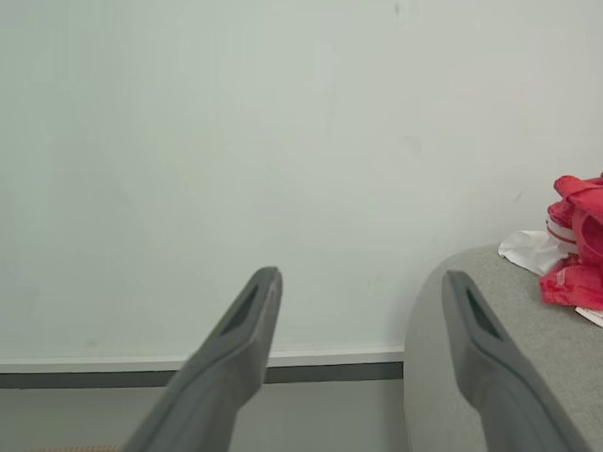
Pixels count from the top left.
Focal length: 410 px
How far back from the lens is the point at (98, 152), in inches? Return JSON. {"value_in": 24.4}
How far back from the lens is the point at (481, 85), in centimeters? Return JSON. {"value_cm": 51.3}
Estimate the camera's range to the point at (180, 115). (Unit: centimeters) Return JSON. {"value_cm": 58.4}
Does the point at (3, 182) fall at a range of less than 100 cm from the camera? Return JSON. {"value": true}
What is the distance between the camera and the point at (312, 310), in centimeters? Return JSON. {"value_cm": 68.6}
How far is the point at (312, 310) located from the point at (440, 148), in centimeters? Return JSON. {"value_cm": 33.4}
